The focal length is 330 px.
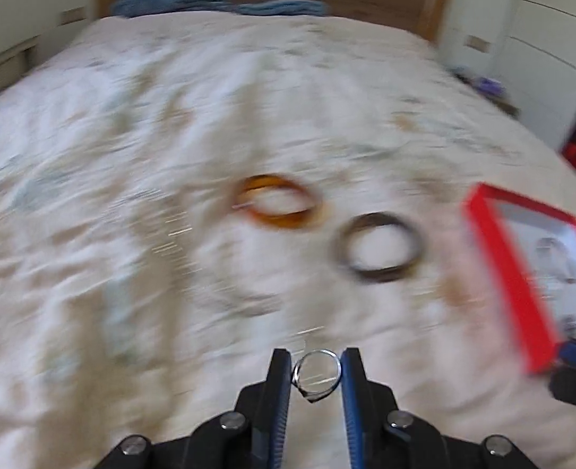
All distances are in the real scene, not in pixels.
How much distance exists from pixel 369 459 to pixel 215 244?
22.1 cm

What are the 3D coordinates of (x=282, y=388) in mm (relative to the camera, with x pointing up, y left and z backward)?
(-46, 2, -90)

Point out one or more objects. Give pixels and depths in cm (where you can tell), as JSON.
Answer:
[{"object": "amber bangle", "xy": [279, 206]}, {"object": "dark bangle", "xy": [378, 247]}, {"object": "small silver ring", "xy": [317, 376]}, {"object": "flowered bedspread", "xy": [56, 232], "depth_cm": 23.2}]

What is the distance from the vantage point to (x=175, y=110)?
0.443m

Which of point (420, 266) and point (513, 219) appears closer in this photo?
point (420, 266)

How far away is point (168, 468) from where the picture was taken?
60 millimetres

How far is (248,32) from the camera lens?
3.100ft

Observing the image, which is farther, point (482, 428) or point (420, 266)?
point (420, 266)

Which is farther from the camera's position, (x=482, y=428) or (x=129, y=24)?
(x=129, y=24)

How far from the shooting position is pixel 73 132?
1.214ft

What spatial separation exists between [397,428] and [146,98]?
563mm

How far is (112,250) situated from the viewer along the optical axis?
225mm

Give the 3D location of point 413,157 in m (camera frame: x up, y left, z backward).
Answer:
(0.106, -0.164, -0.405)

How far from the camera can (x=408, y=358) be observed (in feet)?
0.659

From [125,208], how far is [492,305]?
334 millimetres

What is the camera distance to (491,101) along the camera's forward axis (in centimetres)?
144.6

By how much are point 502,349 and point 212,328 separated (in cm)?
22.7

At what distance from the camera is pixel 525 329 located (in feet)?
0.671
